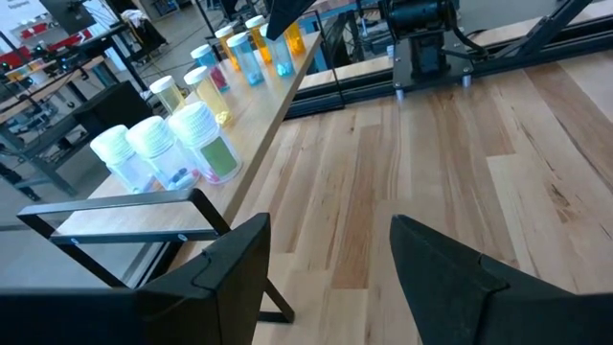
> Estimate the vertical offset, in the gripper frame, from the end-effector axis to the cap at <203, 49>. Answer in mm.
72 up
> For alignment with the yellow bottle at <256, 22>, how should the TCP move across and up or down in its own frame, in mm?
82 left / 107 up
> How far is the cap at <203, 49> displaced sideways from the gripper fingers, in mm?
148 left
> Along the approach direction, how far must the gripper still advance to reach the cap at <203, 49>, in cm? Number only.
33.6
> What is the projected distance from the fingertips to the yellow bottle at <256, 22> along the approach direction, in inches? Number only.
14.4
